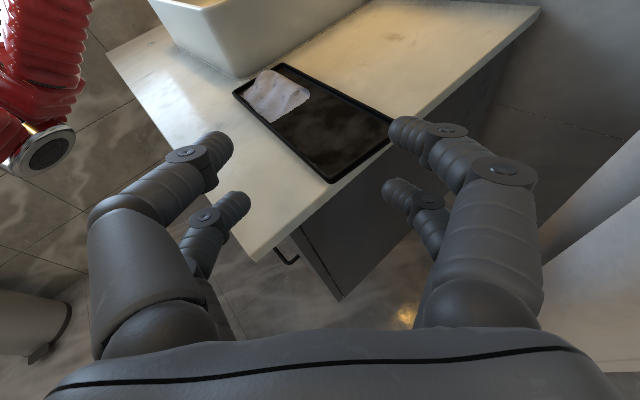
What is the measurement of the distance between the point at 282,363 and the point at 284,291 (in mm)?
1102

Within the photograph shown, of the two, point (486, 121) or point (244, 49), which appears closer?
point (244, 49)

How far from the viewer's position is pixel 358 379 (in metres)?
0.029

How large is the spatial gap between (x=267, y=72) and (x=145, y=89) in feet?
1.240

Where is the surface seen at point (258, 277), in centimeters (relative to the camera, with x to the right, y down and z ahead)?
(-28.5, 35.9, 112.3)

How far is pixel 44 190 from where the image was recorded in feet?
3.531

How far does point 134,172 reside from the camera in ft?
4.153

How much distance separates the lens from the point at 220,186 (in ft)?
1.110

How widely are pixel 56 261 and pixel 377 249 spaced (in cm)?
165.1

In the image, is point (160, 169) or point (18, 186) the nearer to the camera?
point (160, 169)

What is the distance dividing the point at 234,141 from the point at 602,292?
455 millimetres

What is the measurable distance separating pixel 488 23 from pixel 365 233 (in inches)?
16.95

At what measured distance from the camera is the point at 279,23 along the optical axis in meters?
0.490

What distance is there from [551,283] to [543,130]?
1.445 ft

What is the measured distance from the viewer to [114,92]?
3.450 feet

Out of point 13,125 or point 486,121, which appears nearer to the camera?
point 13,125

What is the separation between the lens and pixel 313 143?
33.7 centimetres

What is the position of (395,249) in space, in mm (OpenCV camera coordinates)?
(326, 214, 1047)

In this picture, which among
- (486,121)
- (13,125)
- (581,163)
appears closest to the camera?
(13,125)

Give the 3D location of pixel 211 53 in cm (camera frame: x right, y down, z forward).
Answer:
(-24.1, -32.5, 53.8)

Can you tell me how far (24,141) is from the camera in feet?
1.046

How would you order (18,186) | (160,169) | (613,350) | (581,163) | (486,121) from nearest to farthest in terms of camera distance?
(160,169), (613,350), (581,163), (486,121), (18,186)

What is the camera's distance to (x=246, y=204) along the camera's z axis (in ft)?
0.459
